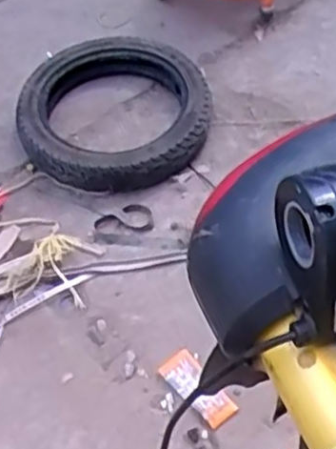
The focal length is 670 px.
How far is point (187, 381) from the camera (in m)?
0.899
